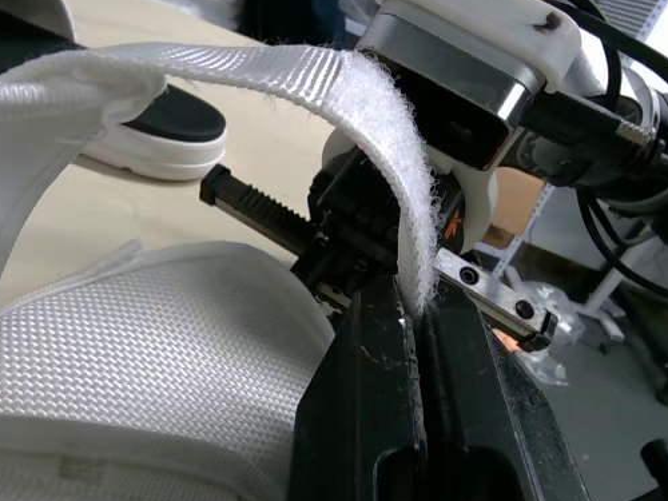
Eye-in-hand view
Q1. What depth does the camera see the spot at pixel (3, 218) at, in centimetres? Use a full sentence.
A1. The image puts the spot at pixel (3, 218) at a depth of 10.7 cm.

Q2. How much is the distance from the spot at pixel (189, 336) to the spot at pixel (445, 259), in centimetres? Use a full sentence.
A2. The estimated distance from the spot at pixel (445, 259) to the spot at pixel (189, 336) is 7.1 cm.

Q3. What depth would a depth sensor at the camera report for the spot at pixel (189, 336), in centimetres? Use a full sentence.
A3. Relative to the camera, the spot at pixel (189, 336) sits at a depth of 10.2 cm.

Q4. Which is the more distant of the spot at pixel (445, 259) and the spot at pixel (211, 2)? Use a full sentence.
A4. From the camera's viewpoint, the farther of the spot at pixel (445, 259) and the spot at pixel (211, 2) is the spot at pixel (211, 2).

